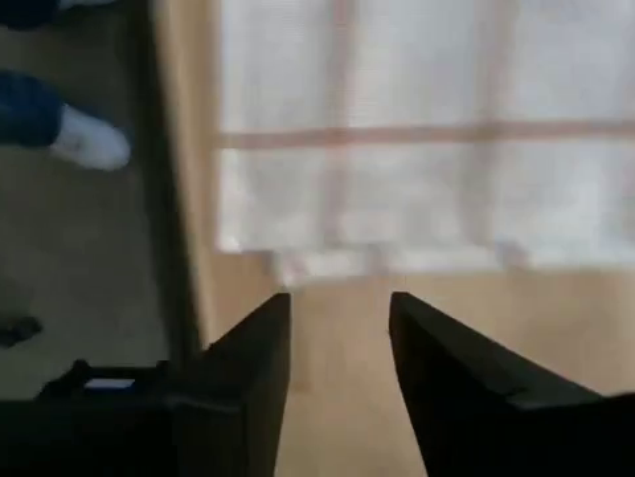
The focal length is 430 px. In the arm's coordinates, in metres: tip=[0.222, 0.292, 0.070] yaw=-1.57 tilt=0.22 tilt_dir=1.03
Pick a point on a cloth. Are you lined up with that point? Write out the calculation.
Cloth: at (458, 134)
Going straight down, the gripper lands at: (362, 241)
Error right in the picture ≈ 0.035 m
Error up in the picture ≈ 0.044 m
Picture right, in the arm's axes = (cos(yaw), sin(yaw)) = (cos(-1.57), sin(-1.57)) = (0.001, -1.000)
Picture up, in the arm's axes = (-sin(yaw), cos(yaw)) = (1.000, 0.001)
Move = error right × picture right + error up × picture up = 0.035 × (0.001, -1.000) + 0.044 × (1.000, 0.001) = (0.044, -0.035) m
Target = tip + move = (0.222, 0.292) + (0.044, -0.035) = (0.266, 0.257) m
Distance to move = √(0.044² + (-0.035)²) = 0.056 m
Lined up (within 0.02 m)? 0.056 ≥ 0.02, so no
